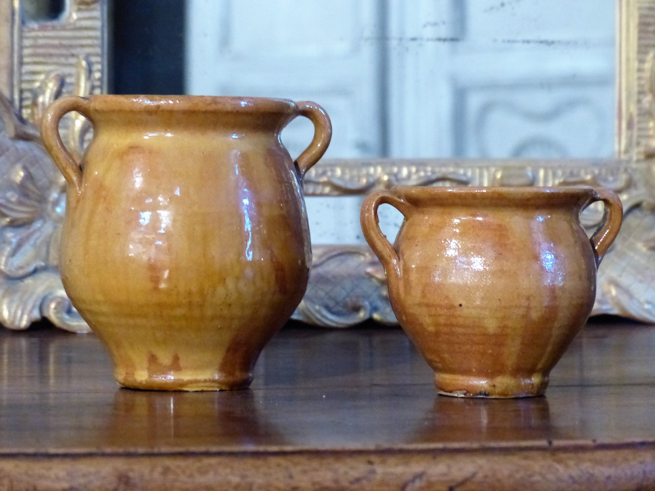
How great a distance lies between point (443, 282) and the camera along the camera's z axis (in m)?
0.52

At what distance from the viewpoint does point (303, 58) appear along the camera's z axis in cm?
95

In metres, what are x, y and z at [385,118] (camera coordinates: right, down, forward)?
(0.06, -0.13, 0.94)

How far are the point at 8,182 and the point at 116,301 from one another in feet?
1.38

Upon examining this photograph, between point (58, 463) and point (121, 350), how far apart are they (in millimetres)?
191

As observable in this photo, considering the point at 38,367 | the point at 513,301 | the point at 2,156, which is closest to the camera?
the point at 513,301

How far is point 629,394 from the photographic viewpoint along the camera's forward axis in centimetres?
53

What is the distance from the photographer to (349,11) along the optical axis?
3.12ft

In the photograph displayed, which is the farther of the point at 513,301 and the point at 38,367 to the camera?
the point at 38,367

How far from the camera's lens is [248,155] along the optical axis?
0.56m

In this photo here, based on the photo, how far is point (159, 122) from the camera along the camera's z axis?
1.82 ft

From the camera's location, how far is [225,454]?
389 mm

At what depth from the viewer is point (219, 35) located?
0.94m

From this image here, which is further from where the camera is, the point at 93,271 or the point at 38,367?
the point at 38,367

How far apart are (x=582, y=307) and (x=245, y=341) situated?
198 millimetres

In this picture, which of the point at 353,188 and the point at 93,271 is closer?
the point at 93,271

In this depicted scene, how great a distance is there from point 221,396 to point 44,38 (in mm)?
528

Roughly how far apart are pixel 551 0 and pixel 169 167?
1.84ft

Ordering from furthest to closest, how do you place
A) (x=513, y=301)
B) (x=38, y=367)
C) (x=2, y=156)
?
(x=2, y=156)
(x=38, y=367)
(x=513, y=301)

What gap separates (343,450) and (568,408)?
0.52 feet

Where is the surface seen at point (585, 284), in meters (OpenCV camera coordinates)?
(0.15, 0.02, 0.53)

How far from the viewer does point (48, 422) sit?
45 centimetres

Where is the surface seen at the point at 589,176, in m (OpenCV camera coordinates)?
(0.26, -0.07, 0.95)
